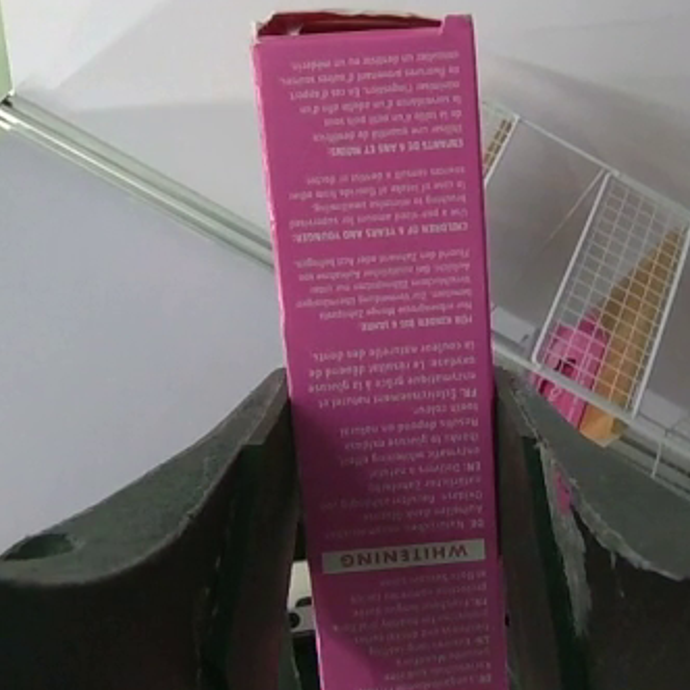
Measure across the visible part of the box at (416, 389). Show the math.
Physical size ≈ 3.2 cm
Opposite edges: (291, 399), (494, 384)
Size in pixels = √((494 - 291)² + (399 - 384)²) = 204 px
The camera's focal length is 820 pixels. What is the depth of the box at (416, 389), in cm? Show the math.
Depth = focal length × physical size / size in pixels = 820 × 3.2 / 204 = 12.9 cm
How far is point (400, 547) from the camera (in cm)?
13.6
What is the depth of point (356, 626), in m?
0.14
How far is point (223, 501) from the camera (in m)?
0.09
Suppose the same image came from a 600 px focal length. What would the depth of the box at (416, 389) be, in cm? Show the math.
Depth = focal length × physical size / size in pixels = 600 × 3.2 / 204 = 9.4 cm
